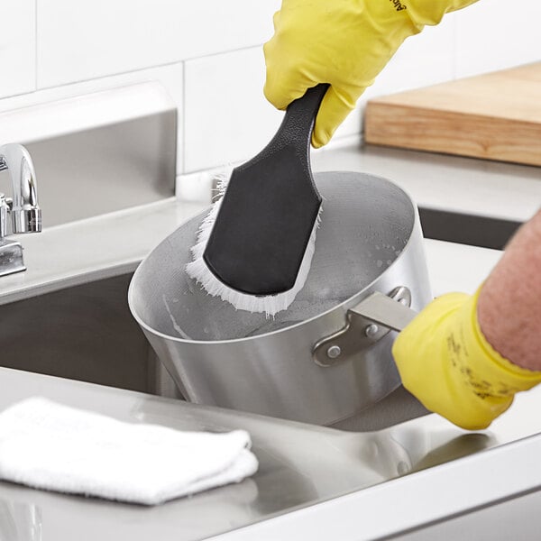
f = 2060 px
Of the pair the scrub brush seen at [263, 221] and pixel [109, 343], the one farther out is pixel [109, 343].
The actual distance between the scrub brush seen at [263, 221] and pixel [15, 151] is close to 0.3 m.
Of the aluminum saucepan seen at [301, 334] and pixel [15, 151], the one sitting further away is pixel [15, 151].
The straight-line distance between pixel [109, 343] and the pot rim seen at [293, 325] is 0.5 m.
